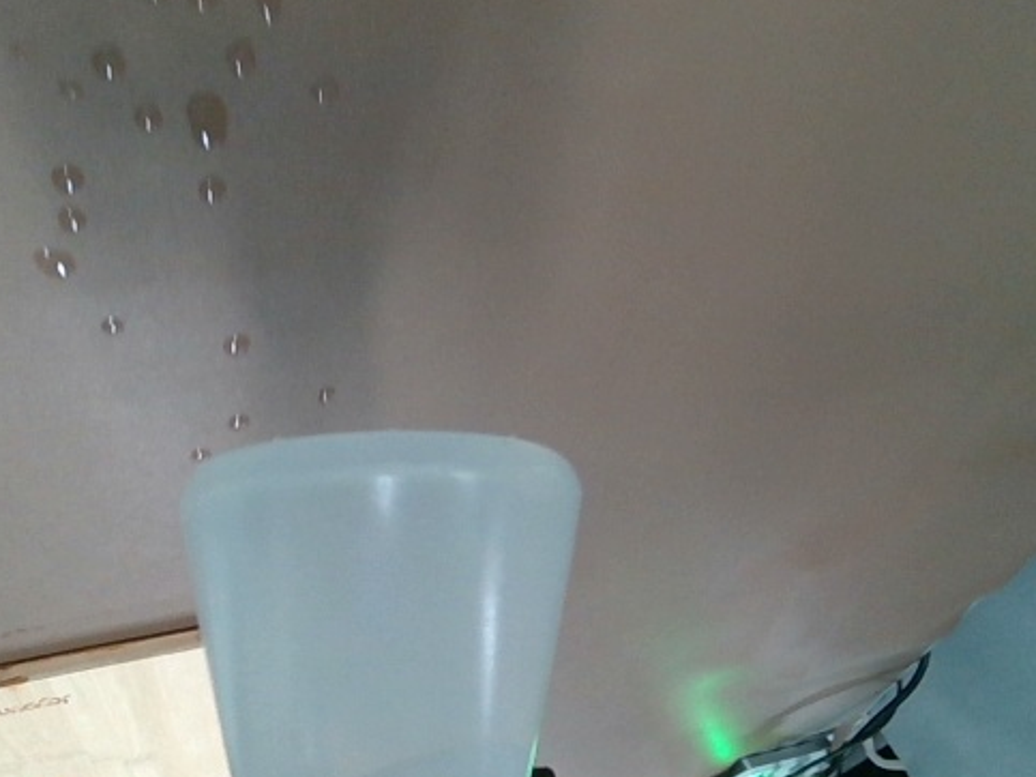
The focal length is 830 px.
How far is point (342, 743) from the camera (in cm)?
12.0
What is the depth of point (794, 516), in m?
0.651
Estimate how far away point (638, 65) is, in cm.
32.1
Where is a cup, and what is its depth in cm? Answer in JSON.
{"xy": [380, 574], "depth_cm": 11.9}
